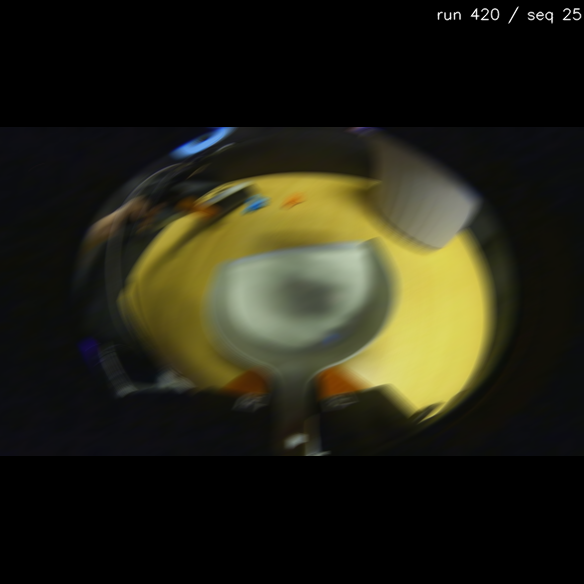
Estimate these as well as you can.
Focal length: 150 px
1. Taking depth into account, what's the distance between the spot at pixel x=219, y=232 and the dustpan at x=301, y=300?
25.2 cm
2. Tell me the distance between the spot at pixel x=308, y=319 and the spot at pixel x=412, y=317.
Roughly 14.5 cm in a straight line.
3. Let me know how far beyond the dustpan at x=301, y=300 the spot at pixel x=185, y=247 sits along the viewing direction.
Roughly 9.8 cm farther from the camera.
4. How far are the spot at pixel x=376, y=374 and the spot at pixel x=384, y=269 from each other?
About 14.0 cm apart.
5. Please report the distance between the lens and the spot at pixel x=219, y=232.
About 26.2 cm from the camera.
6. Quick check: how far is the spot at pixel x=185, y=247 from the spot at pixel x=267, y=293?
About 28.5 cm apart.
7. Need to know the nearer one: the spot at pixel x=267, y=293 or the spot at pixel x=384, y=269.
The spot at pixel x=384, y=269 is nearer.
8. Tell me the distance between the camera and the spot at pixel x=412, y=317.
About 14.5 cm from the camera.
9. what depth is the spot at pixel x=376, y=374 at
Estimated at 12.9 cm.
